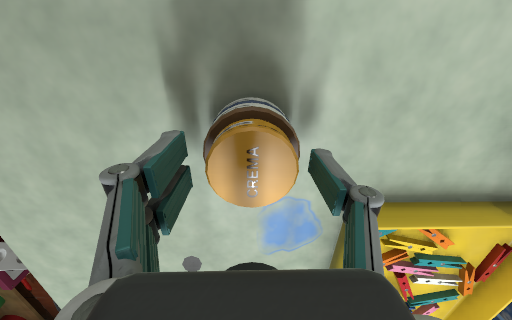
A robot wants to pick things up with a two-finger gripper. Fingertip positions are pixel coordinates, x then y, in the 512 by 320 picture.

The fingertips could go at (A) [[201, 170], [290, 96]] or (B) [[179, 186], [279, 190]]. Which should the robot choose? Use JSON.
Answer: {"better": "A", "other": "slips"}

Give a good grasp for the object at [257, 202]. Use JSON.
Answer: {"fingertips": [[192, 148], [309, 144]]}

